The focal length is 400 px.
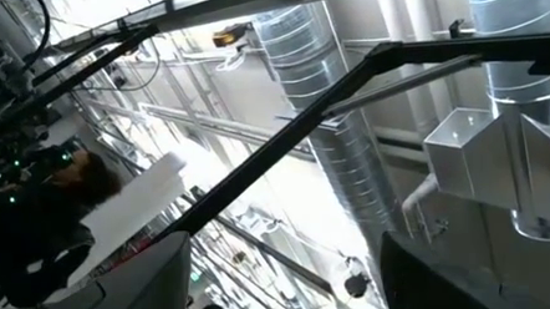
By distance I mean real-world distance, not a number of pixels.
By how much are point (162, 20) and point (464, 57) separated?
101.80 inches

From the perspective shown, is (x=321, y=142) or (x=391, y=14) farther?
(x=321, y=142)

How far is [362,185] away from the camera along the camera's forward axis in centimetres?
314.0

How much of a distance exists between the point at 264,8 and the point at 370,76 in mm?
1256

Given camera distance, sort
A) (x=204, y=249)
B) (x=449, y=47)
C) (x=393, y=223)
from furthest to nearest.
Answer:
1. (x=204, y=249)
2. (x=393, y=223)
3. (x=449, y=47)

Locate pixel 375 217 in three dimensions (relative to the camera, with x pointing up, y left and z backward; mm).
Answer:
(-517, -814, -3317)

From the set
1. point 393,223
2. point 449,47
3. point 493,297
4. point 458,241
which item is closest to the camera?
point 493,297

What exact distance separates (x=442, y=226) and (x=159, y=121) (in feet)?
13.367

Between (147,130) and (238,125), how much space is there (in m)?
1.652

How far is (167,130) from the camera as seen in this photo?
18.627 feet

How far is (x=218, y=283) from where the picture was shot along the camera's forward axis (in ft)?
17.642

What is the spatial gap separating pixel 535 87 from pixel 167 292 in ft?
5.888

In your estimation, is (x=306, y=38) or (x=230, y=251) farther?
(x=230, y=251)

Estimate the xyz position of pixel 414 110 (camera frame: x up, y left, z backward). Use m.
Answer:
(0.267, -0.856, -2.545)

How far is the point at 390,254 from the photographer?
0.327ft

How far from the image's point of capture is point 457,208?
2721 millimetres

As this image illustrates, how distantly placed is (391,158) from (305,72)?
3.408 ft

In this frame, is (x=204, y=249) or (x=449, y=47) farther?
(x=204, y=249)

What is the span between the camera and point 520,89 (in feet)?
5.183

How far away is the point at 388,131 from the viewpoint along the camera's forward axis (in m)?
3.047

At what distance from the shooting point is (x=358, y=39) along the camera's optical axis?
275.0cm

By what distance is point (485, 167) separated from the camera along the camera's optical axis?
6.396 feet

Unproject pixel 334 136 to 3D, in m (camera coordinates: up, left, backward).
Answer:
(0.124, -0.415, -2.911)
